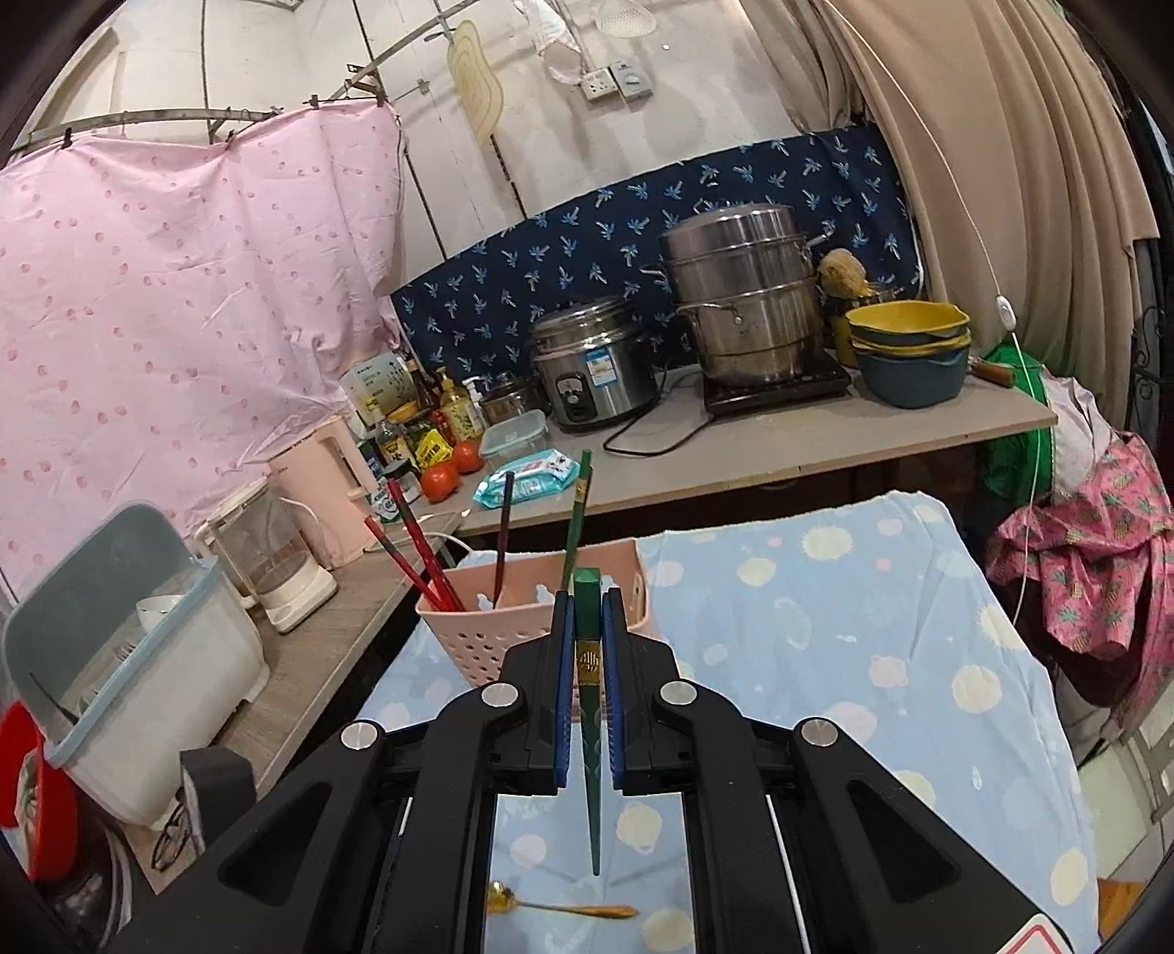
If the rice cooker near <588, 349> had to go to where the basket near <478, 637> is, what would the move be in the camera's left/right, up/down and forward/back directions? Use millimetres. -> left 87 millimeters, down 408 millimeters and back 546 millimeters
Given the location of the rice cooker near <588, 349>, what camera-frame translation (left/right, up/down, forward/back) would bring the green chopstick near <577, 531> to it? Use millimetres. -> right 7 millimeters, up 321 millimeters and forward 548 millimeters
With the gripper camera view in mind, would the rice cooker be wider than 130 millimeters? (Y/N) -> Y
